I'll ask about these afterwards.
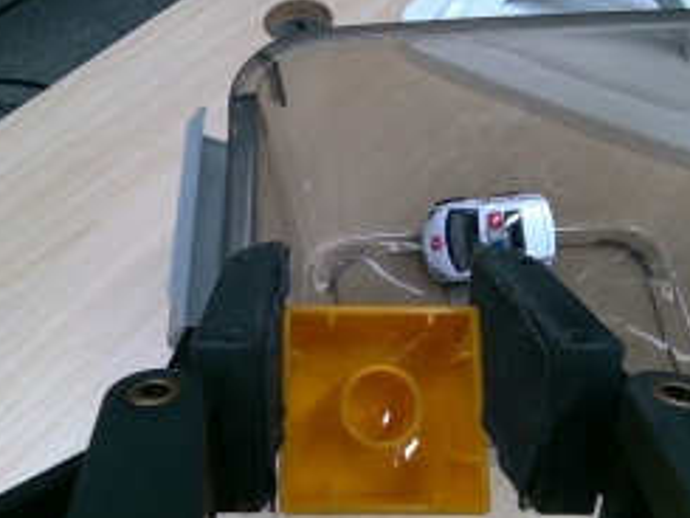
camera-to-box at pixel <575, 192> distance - 33.9 centimeters
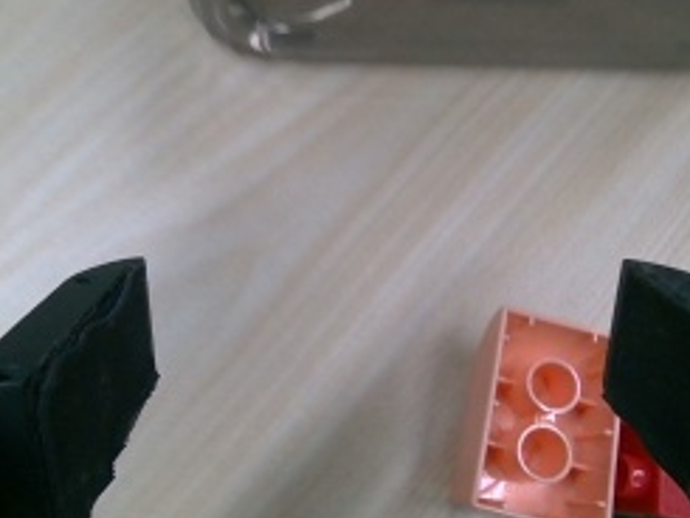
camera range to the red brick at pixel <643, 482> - 13.6 centimeters
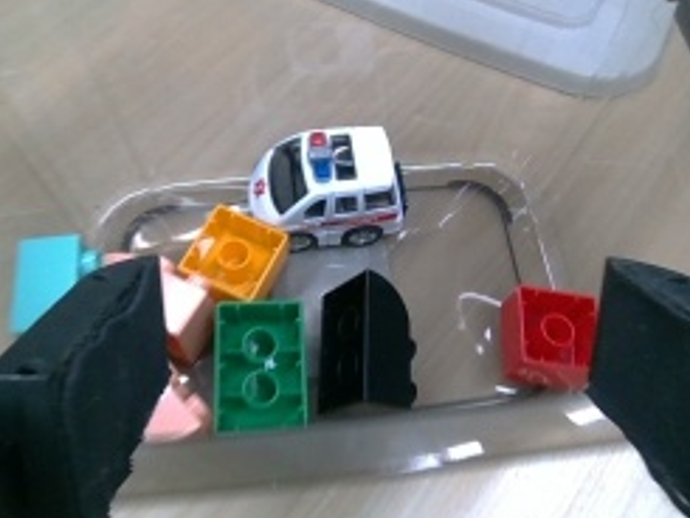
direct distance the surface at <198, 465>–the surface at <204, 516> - 13.0 centimeters
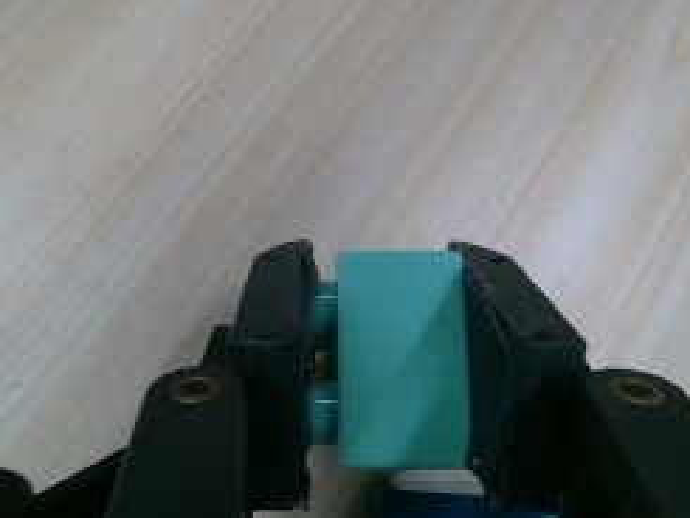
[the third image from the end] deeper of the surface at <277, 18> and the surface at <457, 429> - the surface at <277, 18>
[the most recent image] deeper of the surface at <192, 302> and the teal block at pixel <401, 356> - the surface at <192, 302>
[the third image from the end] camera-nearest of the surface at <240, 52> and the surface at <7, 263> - the surface at <7, 263>
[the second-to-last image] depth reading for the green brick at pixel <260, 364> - 21.6 centimeters
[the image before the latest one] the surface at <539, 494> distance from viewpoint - 23.0 centimeters
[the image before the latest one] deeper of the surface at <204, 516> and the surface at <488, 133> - the surface at <488, 133>
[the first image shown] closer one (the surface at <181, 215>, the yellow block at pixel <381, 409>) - the yellow block at pixel <381, 409>
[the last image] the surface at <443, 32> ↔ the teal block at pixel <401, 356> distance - 8.8 centimeters
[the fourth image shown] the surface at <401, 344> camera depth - 9.1 centimeters
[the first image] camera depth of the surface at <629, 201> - 34.3 centimeters
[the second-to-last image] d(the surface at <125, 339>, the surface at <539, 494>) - 19.6 centimeters
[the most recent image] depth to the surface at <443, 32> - 14.4 centimeters
